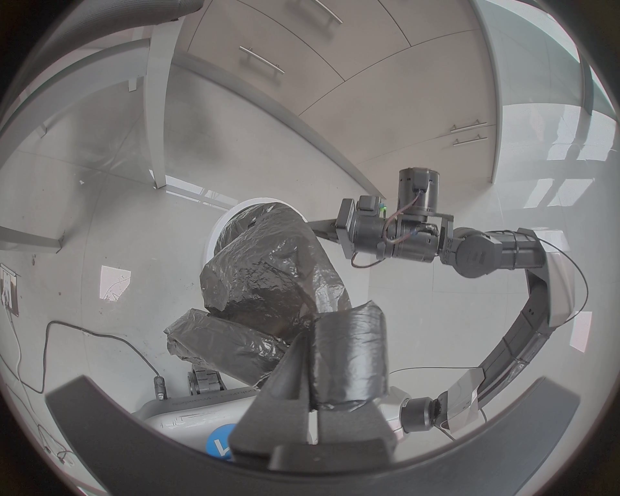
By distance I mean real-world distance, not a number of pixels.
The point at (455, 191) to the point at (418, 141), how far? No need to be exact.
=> Approx. 43 centimetres.
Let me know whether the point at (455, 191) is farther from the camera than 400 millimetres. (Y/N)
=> Y.
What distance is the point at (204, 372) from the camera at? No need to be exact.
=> Approx. 30 centimetres.
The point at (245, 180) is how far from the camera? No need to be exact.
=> Approx. 51 centimetres.
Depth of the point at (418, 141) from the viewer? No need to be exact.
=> Approx. 53 centimetres.
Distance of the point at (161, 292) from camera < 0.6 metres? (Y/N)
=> Y.
